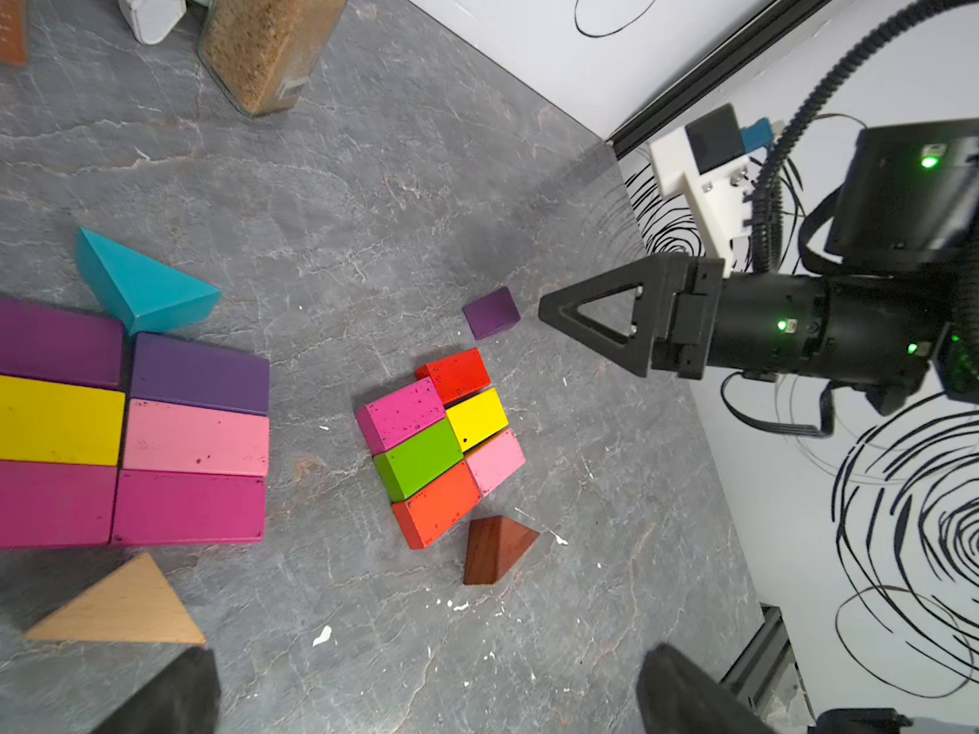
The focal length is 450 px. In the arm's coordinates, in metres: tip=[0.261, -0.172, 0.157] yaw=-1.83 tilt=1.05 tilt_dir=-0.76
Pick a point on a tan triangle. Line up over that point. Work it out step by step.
Tan triangle: at (131, 608)
Where the gripper would land: (211, 637)
Gap right in the image: about -0.038 m
Gap up in the image: about 0.012 m
Image right, in the arm's axes = (cos(yaw), sin(yaw)) = (cos(-1.83), sin(-1.83)) = (-0.256, -0.967)
Image up, in the arm's axes = (-sin(yaw), cos(yaw)) = (0.967, -0.256)
Move = gap right * image right + gap up * image up = -0.038 * (-0.256, -0.967) + 0.012 * (0.967, -0.256) = (0.021, 0.034) m
Goal = tip + move = (0.261, -0.172) + (0.021, 0.034) = (0.282, -0.138) m
Length of the move = sqrt(0.021^2 + 0.034^2) = 0.040 m
Lined up to begin with (within 0.02 m)? 0.040 >= 0.02, so no
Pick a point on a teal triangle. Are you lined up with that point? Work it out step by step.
Teal triangle: at (149, 296)
Where the gripper would land: (211, 637)
Gap right in the image: about -0.057 m
Gap up in the image: about 0.128 m
Image right, in the arm's axes = (cos(yaw), sin(yaw)) = (cos(-1.83), sin(-1.83)) = (-0.256, -0.967)
Image up, in the arm's axes = (-sin(yaw), cos(yaw)) = (0.967, -0.256)
Move = gap right * image right + gap up * image up = -0.057 * (-0.256, -0.967) + 0.128 * (0.967, -0.256) = (0.138, 0.022) m
Goal = tip + move = (0.261, -0.172) + (0.138, 0.022) = (0.399, -0.150) m
Length of the move = sqrt(0.138^2 + 0.022^2) = 0.140 m
Lined up (within 0.02 m)? 0.140 >= 0.02, so no
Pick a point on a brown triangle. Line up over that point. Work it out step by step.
Brown triangle: at (499, 537)
Where the gripper would land: (211, 637)
Gap right in the image: about 0.159 m
Gap up in the image: about 0.052 m
Image right, in the arm's axes = (cos(yaw), sin(yaw)) = (cos(-1.83), sin(-1.83)) = (-0.256, -0.967)
Image up, in the arm's axes = (-sin(yaw), cos(yaw)) = (0.967, -0.256)
Move = gap right * image right + gap up * image up = 0.159 * (-0.256, -0.967) + 0.052 * (0.967, -0.256) = (0.010, -0.167) m
Goal = tip + move = (0.261, -0.172) + (0.010, -0.167) = (0.271, -0.339) m
Length of the move = sqrt(0.010^2 + (-0.167)^2) = 0.167 m
Lined up to begin with (within 0.02 m)? 0.167 >= 0.02, so no
